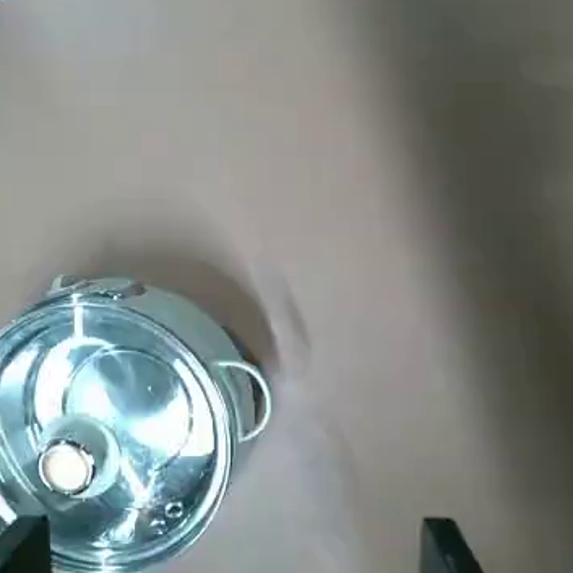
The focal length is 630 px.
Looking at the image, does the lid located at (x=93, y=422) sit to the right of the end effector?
No.
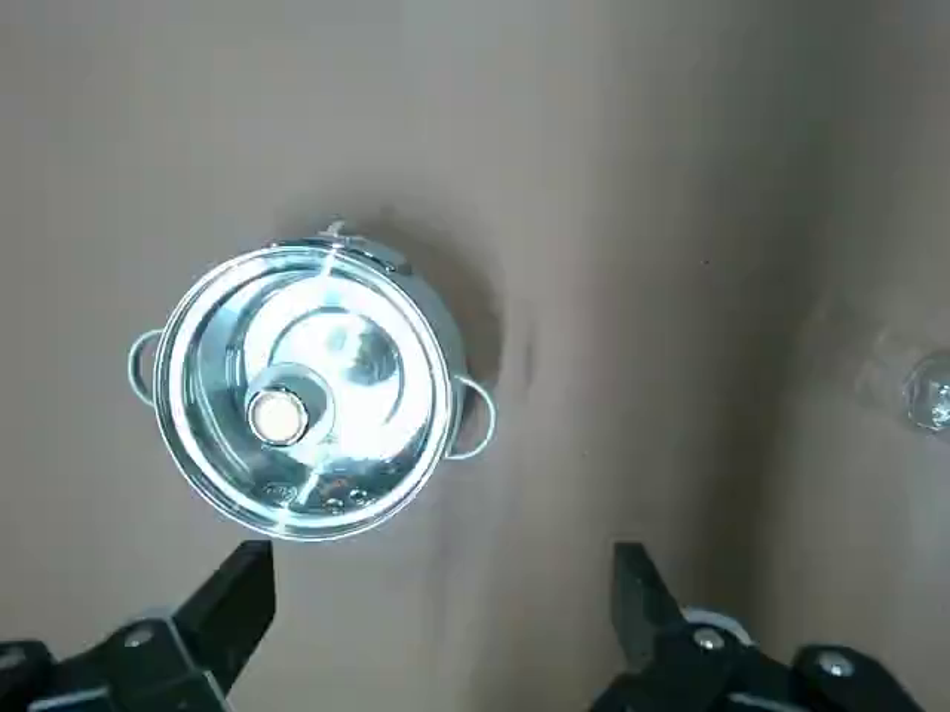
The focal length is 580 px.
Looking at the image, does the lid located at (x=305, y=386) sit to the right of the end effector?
No.
